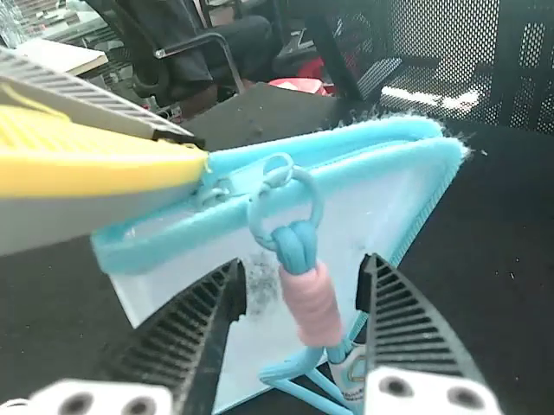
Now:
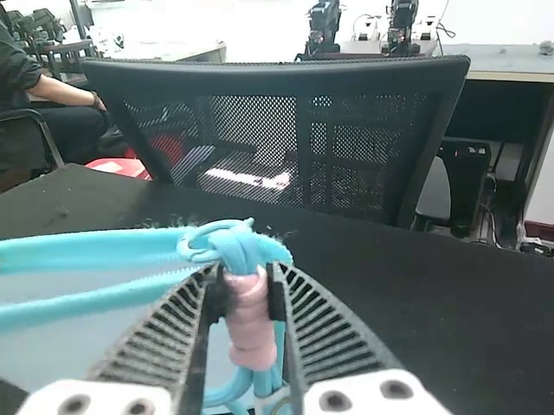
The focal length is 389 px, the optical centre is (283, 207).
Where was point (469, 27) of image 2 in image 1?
out of view
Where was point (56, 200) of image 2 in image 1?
[250, 118]
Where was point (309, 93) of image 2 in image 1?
out of view
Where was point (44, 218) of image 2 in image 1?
[242, 135]
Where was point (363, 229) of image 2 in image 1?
out of view
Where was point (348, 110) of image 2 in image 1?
out of view
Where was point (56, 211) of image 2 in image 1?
[251, 129]
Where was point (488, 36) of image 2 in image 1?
out of view
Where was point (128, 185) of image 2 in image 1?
[315, 104]
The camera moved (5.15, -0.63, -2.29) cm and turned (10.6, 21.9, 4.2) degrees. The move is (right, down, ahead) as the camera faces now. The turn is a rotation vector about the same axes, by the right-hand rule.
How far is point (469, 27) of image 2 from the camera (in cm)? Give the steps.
Match in image 1: out of view, so can't triangulate
Depth: about 132.6 cm
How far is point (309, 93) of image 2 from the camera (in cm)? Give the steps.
Match in image 1: out of view, so can't triangulate
Depth: about 42.3 cm
